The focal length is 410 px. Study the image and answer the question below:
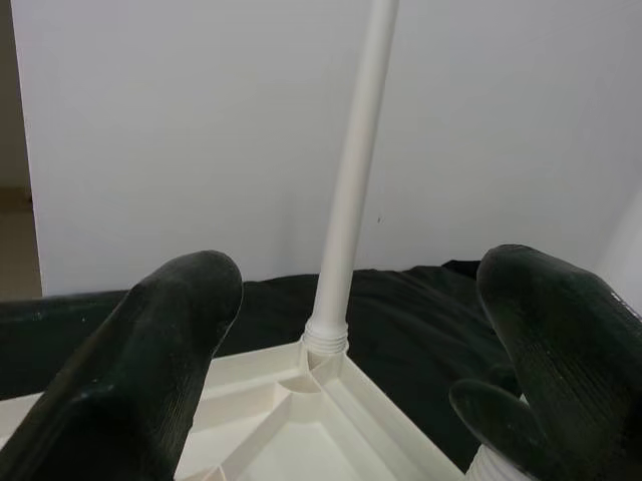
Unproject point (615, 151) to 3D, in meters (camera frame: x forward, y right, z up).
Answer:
(0.859, 0.634, 0.190)

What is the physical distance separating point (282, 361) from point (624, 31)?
0.957 meters

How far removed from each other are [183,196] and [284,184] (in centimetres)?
14.0

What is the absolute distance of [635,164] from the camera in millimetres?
880

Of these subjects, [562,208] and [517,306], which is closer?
[517,306]

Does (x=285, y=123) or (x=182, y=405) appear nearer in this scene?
(x=182, y=405)

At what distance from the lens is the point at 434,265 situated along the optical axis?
0.749 meters

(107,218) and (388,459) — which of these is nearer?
(388,459)

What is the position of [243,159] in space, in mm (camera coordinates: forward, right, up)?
(546, -108, 108)

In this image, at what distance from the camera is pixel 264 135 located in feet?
1.780

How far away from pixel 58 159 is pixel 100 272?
151 millimetres

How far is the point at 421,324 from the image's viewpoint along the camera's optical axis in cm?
56.1

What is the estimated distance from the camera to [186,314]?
71 millimetres

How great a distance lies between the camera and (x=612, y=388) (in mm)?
60

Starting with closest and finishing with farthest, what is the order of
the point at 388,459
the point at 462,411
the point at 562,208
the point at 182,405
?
the point at 182,405, the point at 462,411, the point at 388,459, the point at 562,208

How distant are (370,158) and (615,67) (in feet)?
2.582

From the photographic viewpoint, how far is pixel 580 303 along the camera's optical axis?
0.068 metres

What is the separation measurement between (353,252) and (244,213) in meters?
0.232

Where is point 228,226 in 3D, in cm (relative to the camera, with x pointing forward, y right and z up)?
(57.3, -13.5, 1.8)

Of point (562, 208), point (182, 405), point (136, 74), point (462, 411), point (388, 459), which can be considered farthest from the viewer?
point (562, 208)

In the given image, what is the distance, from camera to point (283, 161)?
1.856ft

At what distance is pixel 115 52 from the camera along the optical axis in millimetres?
450
